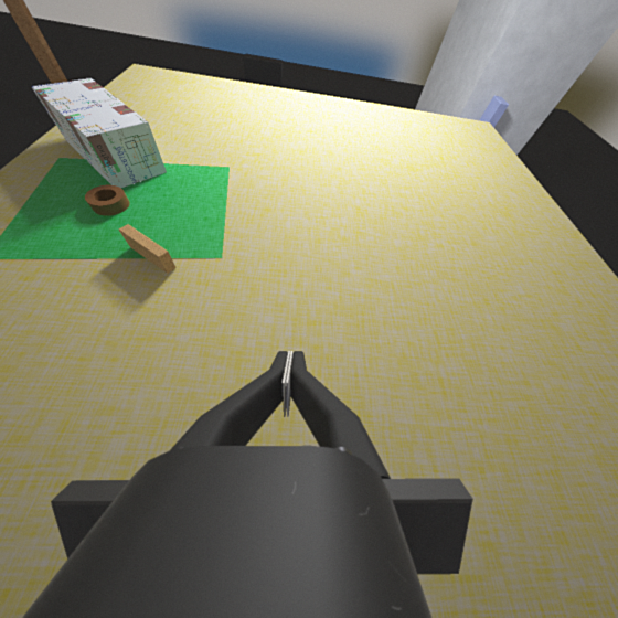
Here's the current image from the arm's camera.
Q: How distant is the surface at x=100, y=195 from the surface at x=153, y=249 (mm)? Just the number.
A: 191
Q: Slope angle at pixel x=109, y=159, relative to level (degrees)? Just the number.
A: 90
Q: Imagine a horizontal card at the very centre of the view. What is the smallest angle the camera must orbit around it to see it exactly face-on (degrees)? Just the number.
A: 33
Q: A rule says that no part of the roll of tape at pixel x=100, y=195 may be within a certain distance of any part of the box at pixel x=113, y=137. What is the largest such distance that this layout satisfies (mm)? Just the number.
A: 16
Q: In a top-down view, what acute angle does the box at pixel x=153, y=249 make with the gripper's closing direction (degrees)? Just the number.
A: 34
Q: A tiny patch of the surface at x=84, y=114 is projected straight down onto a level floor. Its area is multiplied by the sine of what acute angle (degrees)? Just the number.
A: 90
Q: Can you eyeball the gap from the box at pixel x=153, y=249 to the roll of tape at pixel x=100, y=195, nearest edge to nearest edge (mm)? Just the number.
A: 80
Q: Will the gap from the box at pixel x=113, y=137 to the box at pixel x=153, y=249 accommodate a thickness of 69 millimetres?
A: Yep.
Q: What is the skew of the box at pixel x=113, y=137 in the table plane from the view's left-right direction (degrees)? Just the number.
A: 43
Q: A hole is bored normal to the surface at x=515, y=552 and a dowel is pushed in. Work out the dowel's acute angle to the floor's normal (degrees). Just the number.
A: 0
